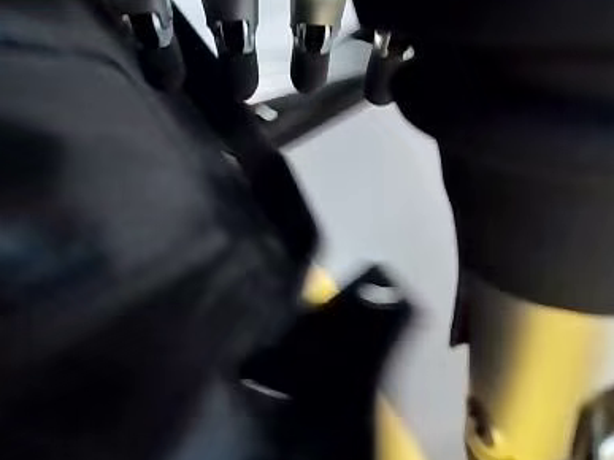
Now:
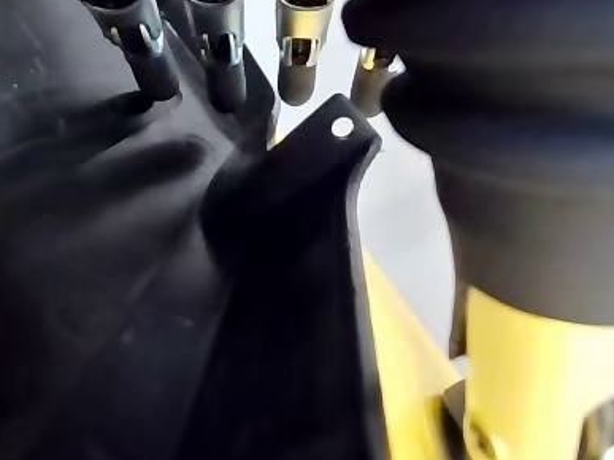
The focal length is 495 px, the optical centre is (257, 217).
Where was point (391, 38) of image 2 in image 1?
on the gripper
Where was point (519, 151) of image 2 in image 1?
on the gripper
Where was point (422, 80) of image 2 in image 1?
on the gripper
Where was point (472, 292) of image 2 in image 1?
on the gripper
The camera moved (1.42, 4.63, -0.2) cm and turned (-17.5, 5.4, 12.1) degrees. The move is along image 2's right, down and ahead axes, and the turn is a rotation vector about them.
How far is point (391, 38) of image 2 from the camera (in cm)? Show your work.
Match in image 1: it moves with the camera, so can't triangulate
Depth ≈ 6.2 cm
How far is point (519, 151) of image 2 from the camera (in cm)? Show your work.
Match in image 1: it moves with the camera, so can't triangulate
Depth ≈ 5.5 cm
